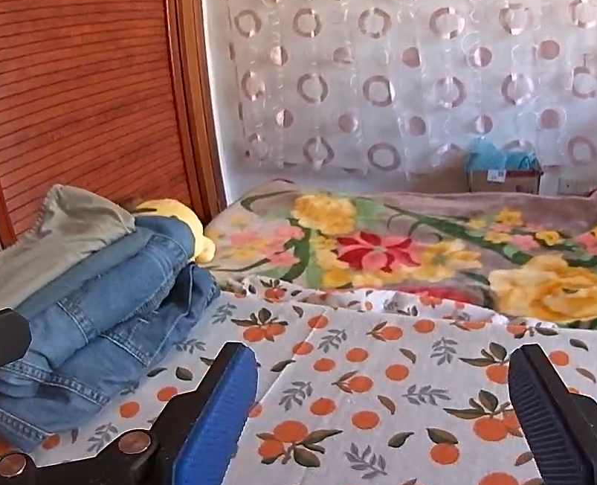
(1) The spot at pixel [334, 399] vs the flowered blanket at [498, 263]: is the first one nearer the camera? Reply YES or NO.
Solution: YES
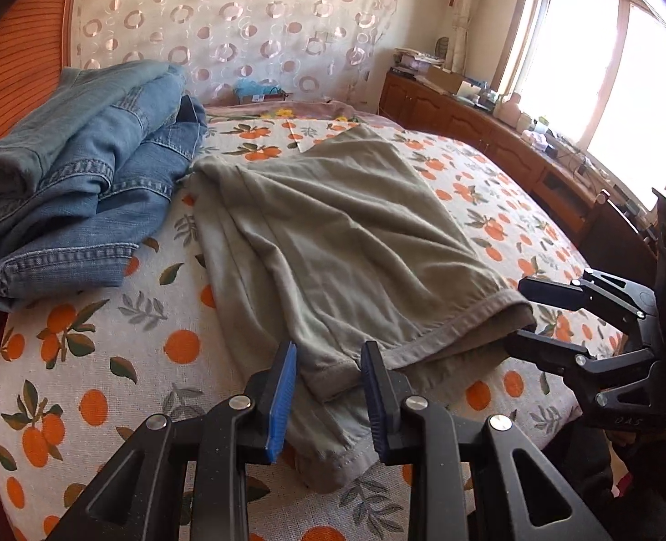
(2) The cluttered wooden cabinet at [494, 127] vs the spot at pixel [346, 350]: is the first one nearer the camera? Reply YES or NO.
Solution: NO
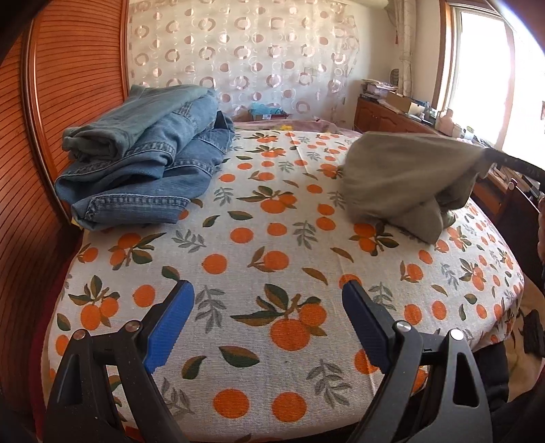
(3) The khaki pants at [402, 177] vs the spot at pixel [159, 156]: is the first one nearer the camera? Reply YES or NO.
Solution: NO
